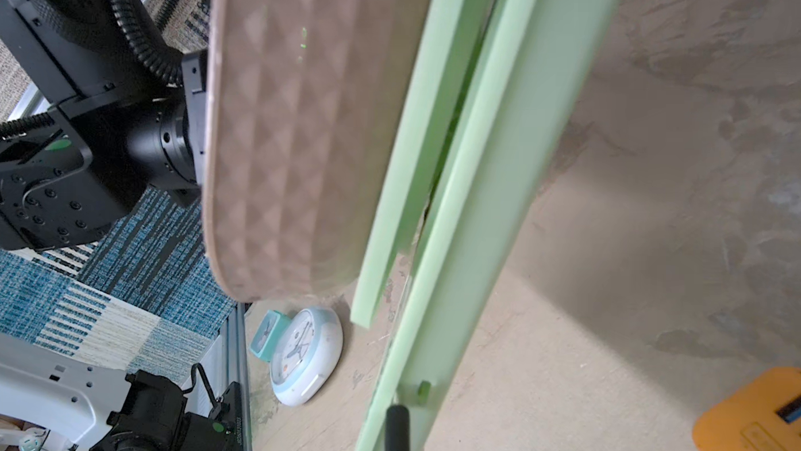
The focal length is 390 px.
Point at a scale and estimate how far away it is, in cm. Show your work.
Position in the image: (299, 345)
Edges: (271, 385), (321, 307)
Span in pixels = √((321 − 271)² + (385 − 307)²) = 93 px
True span ≈ 10.2 cm
Depth = focal length × true span ÷ span in pixels = 390 × 10.2 ÷ 93 = 42.8 cm
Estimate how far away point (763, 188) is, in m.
0.218
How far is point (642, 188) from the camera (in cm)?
27.1
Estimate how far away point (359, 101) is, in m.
0.083
